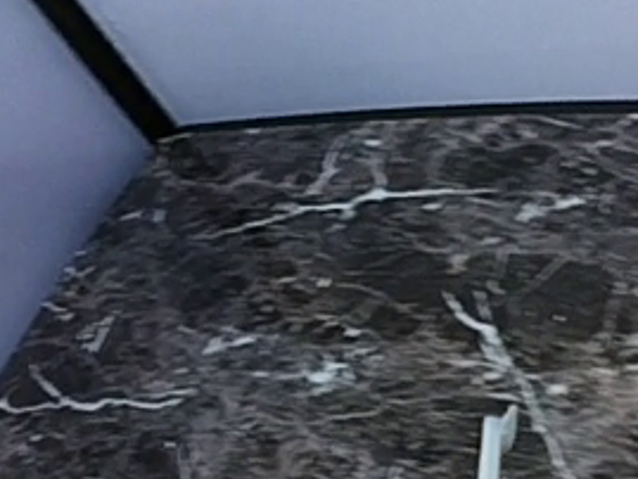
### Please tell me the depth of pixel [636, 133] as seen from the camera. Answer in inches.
20.4 inches

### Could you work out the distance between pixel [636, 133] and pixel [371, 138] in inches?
9.2 inches

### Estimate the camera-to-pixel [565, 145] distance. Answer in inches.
21.5 inches

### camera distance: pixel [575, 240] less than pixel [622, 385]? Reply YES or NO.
NO

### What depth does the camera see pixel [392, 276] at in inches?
21.7 inches

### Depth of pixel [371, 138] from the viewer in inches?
26.6 inches

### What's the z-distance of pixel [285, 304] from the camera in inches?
23.2 inches

